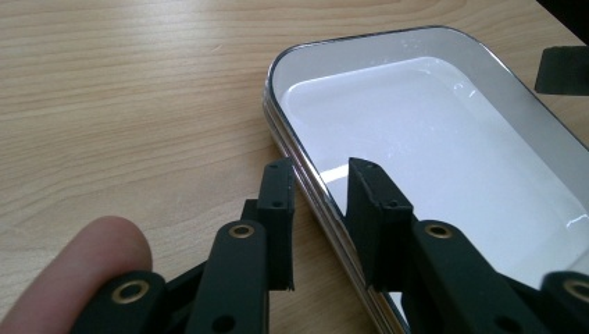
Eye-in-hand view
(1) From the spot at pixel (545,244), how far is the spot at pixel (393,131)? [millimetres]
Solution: 98 millimetres
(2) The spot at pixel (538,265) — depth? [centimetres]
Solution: 14.6 centimetres
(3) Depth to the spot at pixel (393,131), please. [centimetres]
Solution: 17.0 centimetres
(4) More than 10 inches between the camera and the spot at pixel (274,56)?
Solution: no
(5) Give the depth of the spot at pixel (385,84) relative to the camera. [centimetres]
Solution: 18.4 centimetres
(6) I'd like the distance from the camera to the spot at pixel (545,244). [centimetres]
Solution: 15.7 centimetres
